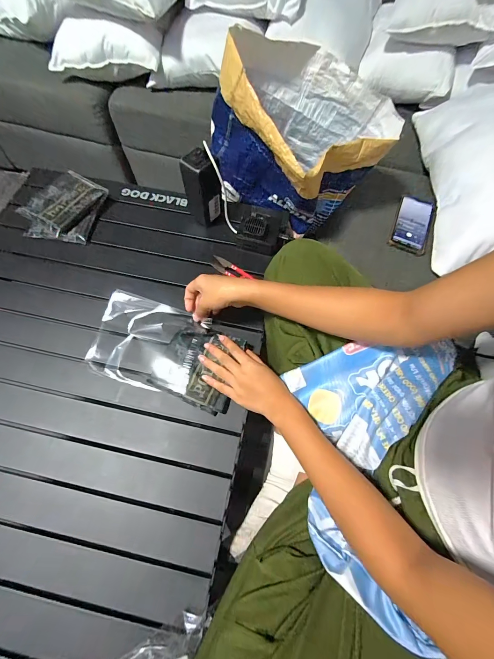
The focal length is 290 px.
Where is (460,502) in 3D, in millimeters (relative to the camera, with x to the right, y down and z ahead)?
(220, 179, 295)

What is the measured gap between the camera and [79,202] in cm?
57.8

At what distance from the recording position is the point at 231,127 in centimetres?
53.1

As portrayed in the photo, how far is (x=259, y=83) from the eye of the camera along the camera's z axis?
57.4 centimetres

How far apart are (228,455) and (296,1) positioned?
3.478 feet

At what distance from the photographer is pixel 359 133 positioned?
607 mm

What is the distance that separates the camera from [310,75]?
54.9 centimetres

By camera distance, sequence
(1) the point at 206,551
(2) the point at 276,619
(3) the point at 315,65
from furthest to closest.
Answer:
(3) the point at 315,65, (1) the point at 206,551, (2) the point at 276,619

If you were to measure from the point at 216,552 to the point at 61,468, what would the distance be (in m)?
0.250

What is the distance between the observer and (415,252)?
2.045ft

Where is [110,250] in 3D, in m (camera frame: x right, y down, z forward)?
(-0.272, -0.157, 0.568)

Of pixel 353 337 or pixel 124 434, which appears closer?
pixel 353 337

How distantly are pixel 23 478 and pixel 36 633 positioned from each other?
17.7cm

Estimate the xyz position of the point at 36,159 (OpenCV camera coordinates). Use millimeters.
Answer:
(-850, -688, 1156)

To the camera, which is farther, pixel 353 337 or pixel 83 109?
pixel 83 109

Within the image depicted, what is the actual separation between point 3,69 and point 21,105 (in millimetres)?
101

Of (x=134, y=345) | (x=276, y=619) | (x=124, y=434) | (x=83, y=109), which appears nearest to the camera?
(x=276, y=619)

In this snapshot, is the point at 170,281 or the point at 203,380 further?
the point at 170,281

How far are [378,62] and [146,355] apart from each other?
0.973 meters

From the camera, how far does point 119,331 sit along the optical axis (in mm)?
496

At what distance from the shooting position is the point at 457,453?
0.305m

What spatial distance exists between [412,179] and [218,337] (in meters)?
0.685

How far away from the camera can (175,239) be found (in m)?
0.587
